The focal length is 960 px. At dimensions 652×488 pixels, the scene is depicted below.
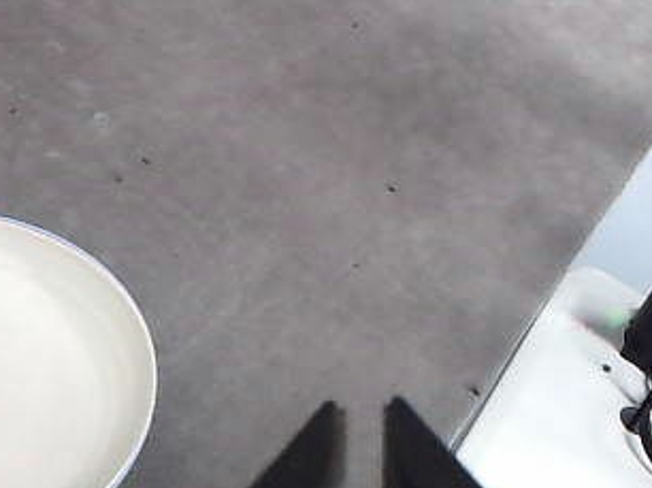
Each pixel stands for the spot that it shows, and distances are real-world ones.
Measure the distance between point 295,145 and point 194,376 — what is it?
20.4 centimetres

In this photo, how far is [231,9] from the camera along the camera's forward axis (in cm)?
74.9

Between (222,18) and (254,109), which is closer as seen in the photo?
(254,109)

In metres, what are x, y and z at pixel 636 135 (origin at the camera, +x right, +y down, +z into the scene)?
(0.255, -0.090, 0.785)

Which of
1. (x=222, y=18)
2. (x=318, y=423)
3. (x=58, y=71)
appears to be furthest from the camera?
(x=222, y=18)

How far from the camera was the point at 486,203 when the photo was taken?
678mm

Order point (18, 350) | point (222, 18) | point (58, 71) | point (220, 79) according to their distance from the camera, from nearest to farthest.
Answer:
point (18, 350) < point (58, 71) < point (220, 79) < point (222, 18)

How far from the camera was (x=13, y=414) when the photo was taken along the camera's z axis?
477 mm

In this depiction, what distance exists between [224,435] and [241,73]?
297mm

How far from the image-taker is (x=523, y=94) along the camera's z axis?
781mm

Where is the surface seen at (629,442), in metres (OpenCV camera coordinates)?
(0.177, 0.115, 0.564)

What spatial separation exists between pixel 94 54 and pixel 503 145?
1.002 ft

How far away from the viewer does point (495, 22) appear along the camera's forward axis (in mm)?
845

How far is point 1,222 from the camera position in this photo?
0.53 meters

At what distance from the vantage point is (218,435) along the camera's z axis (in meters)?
0.50

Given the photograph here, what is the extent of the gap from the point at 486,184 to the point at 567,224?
64 mm

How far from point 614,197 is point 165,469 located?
410 mm

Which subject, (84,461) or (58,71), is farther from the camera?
(58,71)

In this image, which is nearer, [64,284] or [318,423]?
[318,423]

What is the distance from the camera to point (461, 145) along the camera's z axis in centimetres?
71.4

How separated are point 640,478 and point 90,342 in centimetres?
31.3

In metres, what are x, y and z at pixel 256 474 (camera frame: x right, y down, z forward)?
(-0.034, 0.115, 0.492)

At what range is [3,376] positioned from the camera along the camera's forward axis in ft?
1.60
